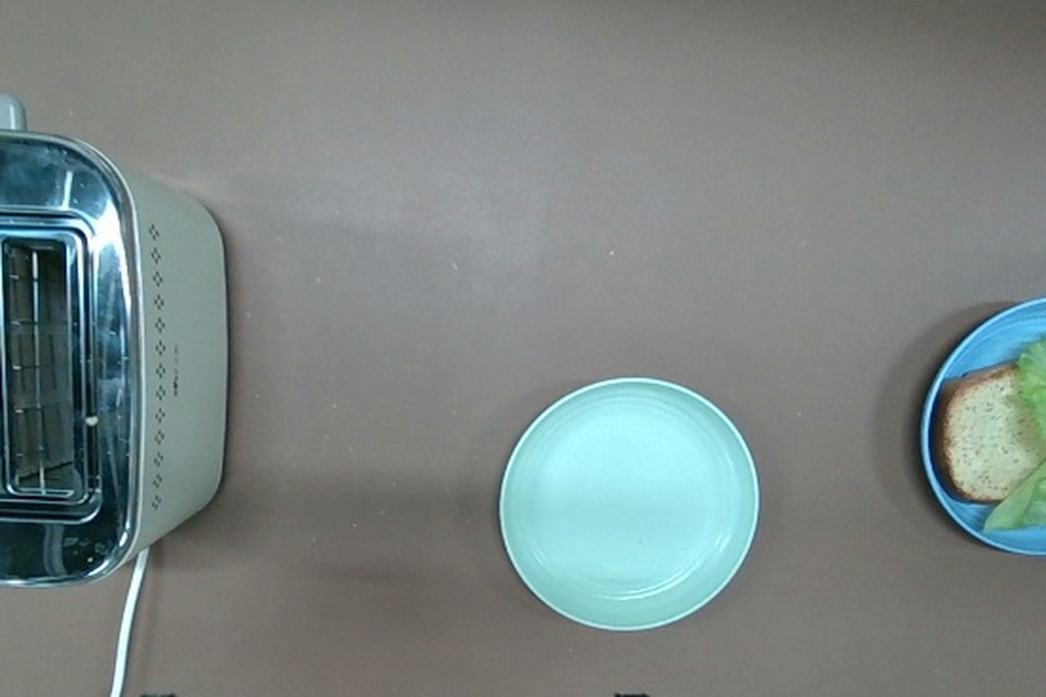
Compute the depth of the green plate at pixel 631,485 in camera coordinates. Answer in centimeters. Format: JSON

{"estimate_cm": 58.0}

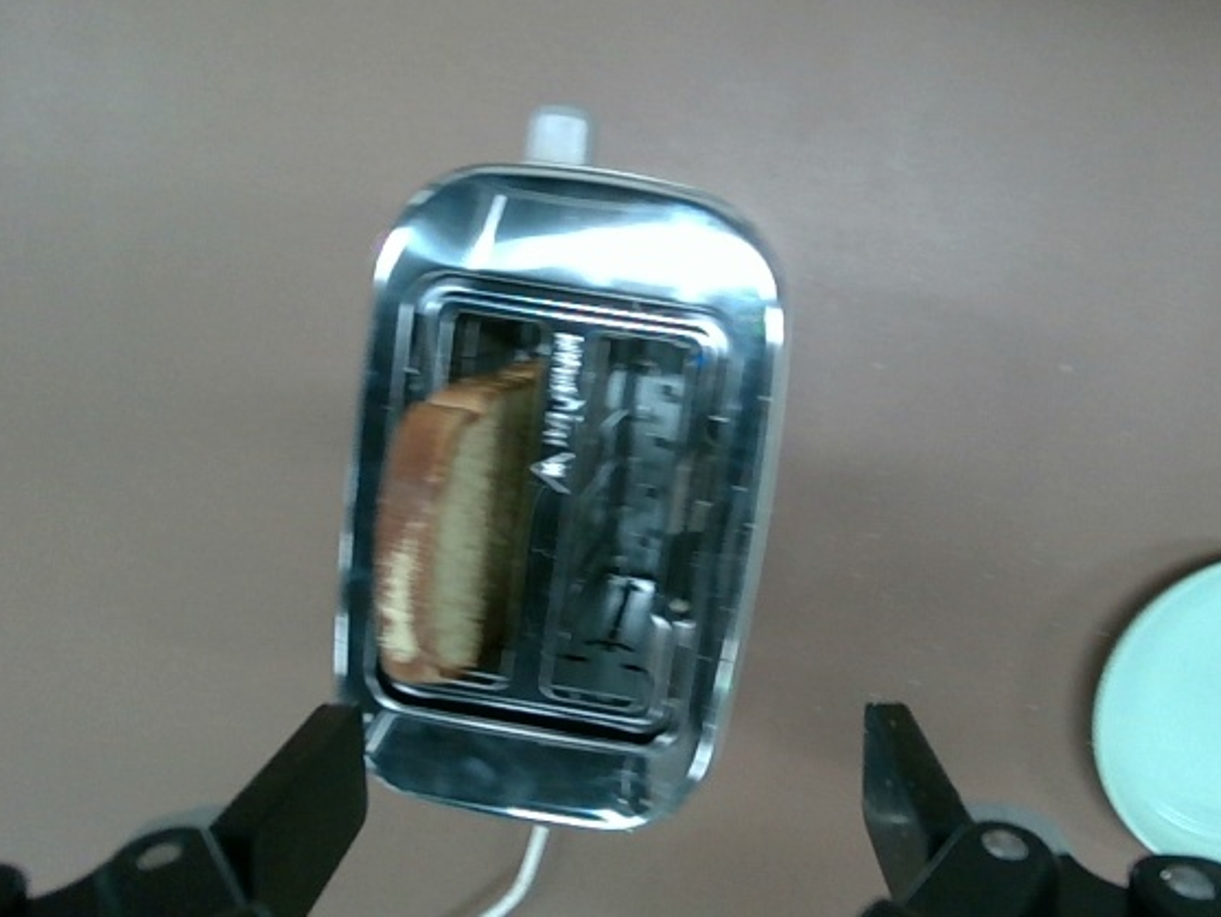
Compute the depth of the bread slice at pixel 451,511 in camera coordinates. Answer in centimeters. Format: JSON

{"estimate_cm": 28.1}

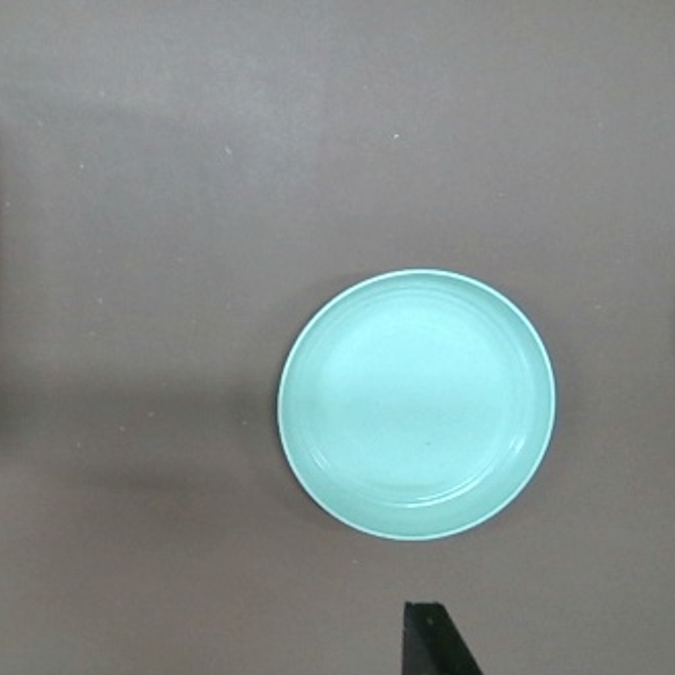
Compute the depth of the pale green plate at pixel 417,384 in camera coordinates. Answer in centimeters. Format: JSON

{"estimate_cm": 58.1}

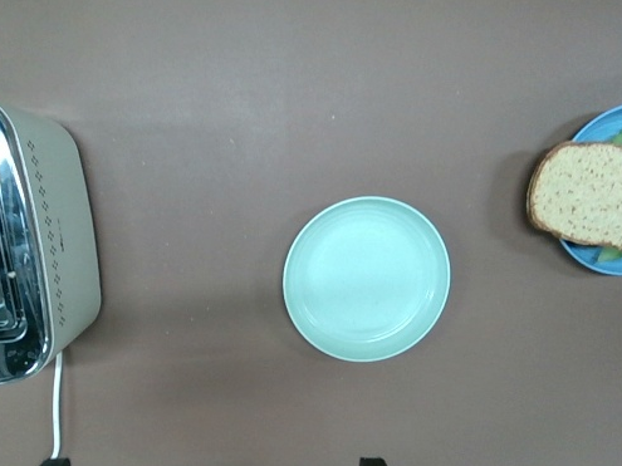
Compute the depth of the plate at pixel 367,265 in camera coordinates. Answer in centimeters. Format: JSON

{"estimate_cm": 58.9}

